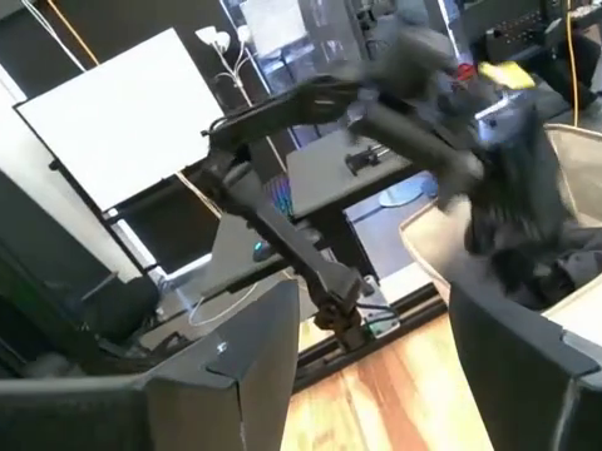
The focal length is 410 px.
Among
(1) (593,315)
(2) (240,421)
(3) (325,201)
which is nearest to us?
(2) (240,421)

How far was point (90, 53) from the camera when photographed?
2954mm

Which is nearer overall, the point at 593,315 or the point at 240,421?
the point at 240,421

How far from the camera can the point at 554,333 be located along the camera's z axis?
7.0cm

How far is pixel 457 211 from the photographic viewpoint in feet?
2.04

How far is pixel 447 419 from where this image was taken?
21.28 inches

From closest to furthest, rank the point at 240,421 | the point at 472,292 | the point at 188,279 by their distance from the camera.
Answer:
the point at 240,421 → the point at 472,292 → the point at 188,279

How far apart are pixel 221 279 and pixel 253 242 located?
162 millimetres

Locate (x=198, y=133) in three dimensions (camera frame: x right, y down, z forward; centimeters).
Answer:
(-75.7, -69.3, 316.6)

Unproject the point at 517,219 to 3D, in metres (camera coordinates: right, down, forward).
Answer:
(0.250, -0.007, 0.446)

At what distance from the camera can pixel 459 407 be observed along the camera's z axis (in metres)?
0.54

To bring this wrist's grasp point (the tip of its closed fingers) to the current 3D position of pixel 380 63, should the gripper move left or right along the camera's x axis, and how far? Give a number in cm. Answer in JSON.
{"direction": "right", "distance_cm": 5.8}

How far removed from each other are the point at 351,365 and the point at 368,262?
0.44 m

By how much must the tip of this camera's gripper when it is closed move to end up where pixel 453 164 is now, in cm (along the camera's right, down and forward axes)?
(12.6, -7.8, 27.6)

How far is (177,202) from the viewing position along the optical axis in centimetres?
340.5

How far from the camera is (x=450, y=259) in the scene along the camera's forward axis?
25.12 inches

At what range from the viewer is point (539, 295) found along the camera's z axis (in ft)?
1.53

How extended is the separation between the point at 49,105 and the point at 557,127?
10.895 feet

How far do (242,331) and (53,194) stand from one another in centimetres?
364.0

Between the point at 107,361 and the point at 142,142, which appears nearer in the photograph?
the point at 107,361

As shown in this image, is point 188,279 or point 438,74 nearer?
point 438,74

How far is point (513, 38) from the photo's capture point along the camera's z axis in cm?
209.8

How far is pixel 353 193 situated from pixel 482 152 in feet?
2.03

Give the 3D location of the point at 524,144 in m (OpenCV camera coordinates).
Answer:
(0.235, -0.085, 0.404)

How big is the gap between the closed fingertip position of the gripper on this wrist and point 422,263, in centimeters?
48.6

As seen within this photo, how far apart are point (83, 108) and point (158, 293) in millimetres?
1533

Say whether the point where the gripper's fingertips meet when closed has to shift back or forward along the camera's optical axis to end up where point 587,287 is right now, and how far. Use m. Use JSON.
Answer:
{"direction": "forward", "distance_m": 0.243}
